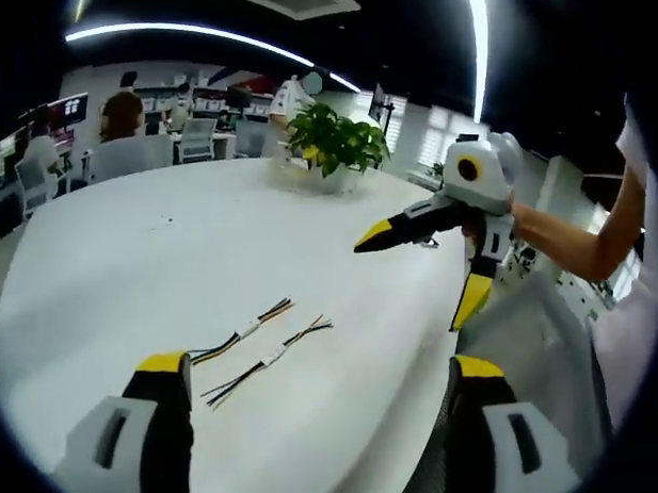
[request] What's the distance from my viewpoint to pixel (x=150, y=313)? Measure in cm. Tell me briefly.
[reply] Pixel (x=150, y=313) sits about 21.0 cm away.
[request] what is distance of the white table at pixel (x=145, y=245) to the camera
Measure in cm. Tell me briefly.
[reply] That's 31.5 cm.
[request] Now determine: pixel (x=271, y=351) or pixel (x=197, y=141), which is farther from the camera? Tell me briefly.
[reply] I think pixel (x=197, y=141).
